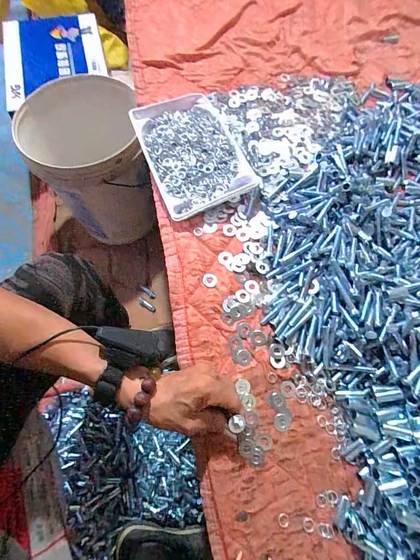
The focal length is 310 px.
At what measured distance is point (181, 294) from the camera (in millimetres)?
462

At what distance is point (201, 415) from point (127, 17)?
2.401 ft

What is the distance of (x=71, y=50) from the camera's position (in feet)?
2.660

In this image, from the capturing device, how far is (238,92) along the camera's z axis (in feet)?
1.934

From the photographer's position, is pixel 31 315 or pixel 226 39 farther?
pixel 226 39

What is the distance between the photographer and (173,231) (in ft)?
1.630

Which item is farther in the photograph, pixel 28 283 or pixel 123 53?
pixel 123 53

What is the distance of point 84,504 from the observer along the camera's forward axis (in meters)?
0.702

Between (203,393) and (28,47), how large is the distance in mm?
1087

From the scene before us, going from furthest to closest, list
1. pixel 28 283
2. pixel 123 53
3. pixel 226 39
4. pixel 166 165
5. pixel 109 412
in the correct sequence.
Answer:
pixel 123 53, pixel 109 412, pixel 226 39, pixel 166 165, pixel 28 283

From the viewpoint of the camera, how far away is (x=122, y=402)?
1.166 feet

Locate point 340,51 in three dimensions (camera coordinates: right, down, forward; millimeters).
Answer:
(262, -458, 618)

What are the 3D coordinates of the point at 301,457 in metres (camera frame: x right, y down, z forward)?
(0.118, 0.228, 0.396)

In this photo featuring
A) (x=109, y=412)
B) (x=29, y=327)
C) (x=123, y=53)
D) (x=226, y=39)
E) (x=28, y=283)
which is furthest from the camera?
(x=123, y=53)

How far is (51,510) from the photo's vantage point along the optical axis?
525 mm

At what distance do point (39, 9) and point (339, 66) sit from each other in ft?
3.106

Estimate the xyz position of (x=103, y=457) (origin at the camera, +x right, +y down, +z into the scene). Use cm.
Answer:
(-25.3, 42.2, 73.3)

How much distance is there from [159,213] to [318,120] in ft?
1.068

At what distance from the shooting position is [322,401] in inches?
16.41

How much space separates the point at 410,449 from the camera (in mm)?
364

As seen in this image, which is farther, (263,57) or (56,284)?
(263,57)

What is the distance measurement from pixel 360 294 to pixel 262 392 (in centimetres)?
18.7

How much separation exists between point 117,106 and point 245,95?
341 millimetres
